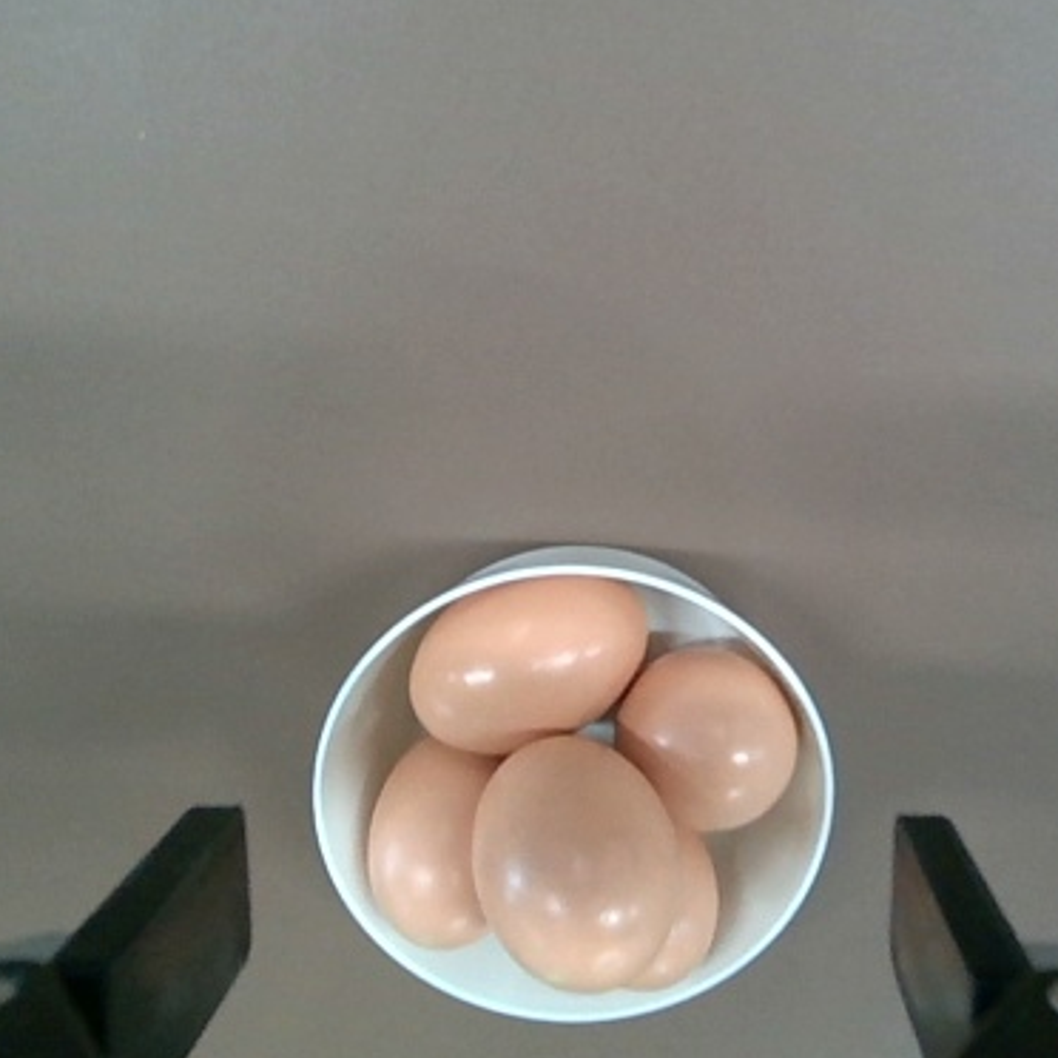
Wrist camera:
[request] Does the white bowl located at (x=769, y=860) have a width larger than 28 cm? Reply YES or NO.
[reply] NO.
